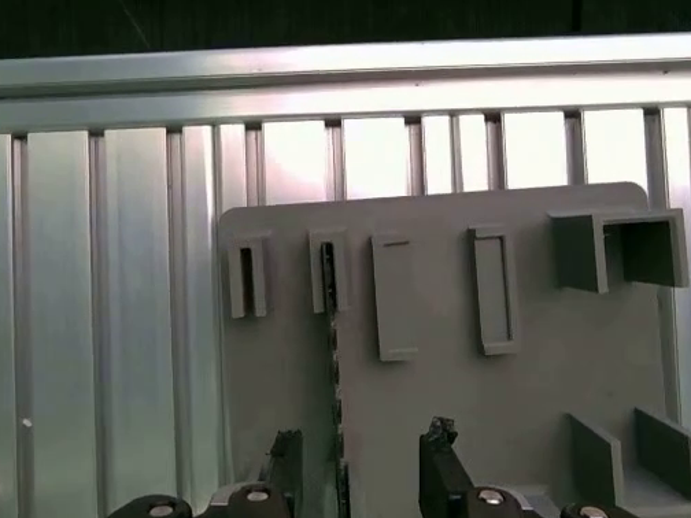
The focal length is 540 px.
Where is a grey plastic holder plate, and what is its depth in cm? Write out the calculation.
Location: (466, 326)
Edge pixels: (226, 379), (660, 350)
Apparent size = sqrt((660 - 226)^2 + (379 - 350)^2) = 435 px
True size ≈ 20.9 cm
Distance = focal length * true size / apparent size = 540 * 20.9 / 435 = 25.9 cm
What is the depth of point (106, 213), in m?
0.269
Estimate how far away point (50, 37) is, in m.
1.056
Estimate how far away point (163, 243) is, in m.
0.267
